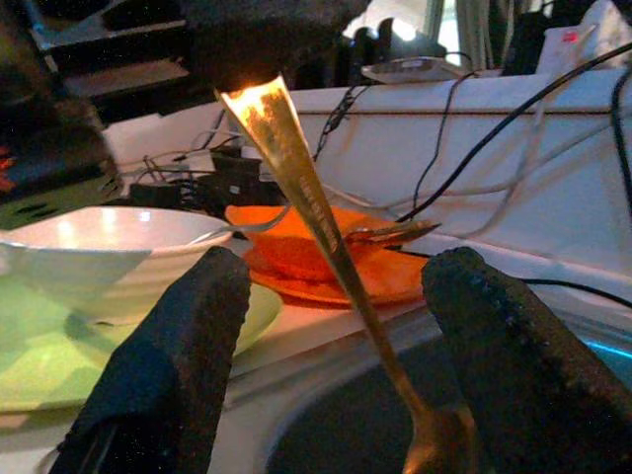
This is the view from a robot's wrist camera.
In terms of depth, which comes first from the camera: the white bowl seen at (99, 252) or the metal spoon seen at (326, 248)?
The nearer one is the metal spoon.
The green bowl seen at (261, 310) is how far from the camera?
The depth is 0.299 m.
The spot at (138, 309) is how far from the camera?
It's roughly 0.269 m from the lens.
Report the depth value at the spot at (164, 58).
Close to 0.078 m.
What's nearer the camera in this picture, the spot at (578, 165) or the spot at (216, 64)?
The closer one is the spot at (216, 64).
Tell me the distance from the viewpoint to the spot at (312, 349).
0.284 m or so.
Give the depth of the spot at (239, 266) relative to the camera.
Somewhere near 0.101 m.
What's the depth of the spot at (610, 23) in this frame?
0.404 m or so.
